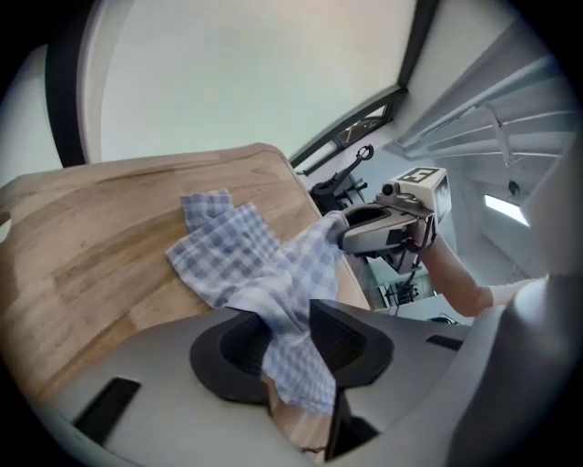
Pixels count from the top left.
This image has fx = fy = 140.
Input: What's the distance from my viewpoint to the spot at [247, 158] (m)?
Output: 0.30
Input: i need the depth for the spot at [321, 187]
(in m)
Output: 1.54
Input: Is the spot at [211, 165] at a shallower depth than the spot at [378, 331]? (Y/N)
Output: N
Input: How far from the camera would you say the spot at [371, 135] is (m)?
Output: 1.76
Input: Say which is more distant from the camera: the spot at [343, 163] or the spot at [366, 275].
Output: spot at [366, 275]
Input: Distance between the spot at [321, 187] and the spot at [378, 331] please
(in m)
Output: 1.62
